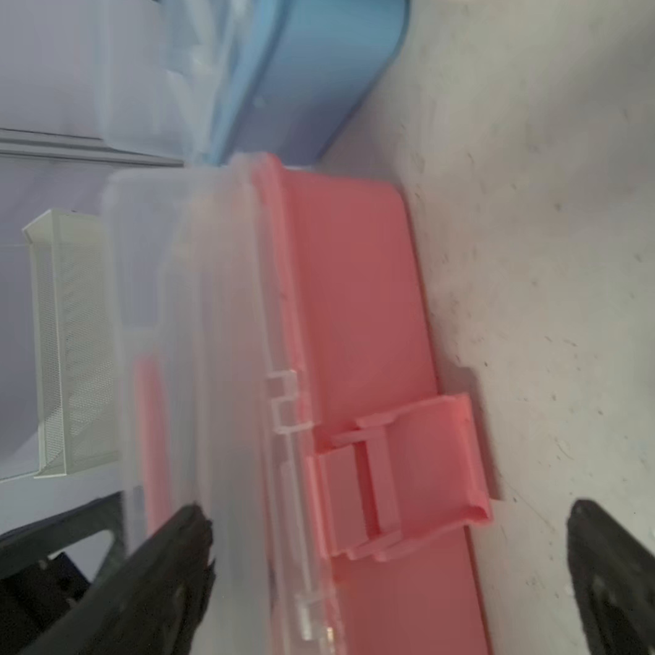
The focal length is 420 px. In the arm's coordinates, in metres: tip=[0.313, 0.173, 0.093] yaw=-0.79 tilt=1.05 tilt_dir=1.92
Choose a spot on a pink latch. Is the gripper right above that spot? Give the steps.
Pink latch: at (400, 470)
Spot straight below the gripper: (587, 447)
Error right in the image: about -0.049 m
Error up in the image: about -0.019 m
Image right, in the arm's axes = (cos(yaw), sin(yaw)) = (cos(-0.79), sin(-0.79)) = (0.704, -0.710)
Image up, in the arm's axes = (-sin(yaw), cos(yaw)) = (0.710, 0.704)
Move = error right * image right + error up * image up = -0.049 * (0.704, -0.710) + (-0.019) * (0.710, 0.704) = (-0.048, 0.021) m
Goal = tip + move = (0.313, 0.173) + (-0.048, 0.021) = (0.265, 0.194) m
Length of the move = sqrt((-0.048)^2 + 0.021^2) = 0.052 m
Lined up (within 0.02 m)? 0.052 >= 0.02, so no
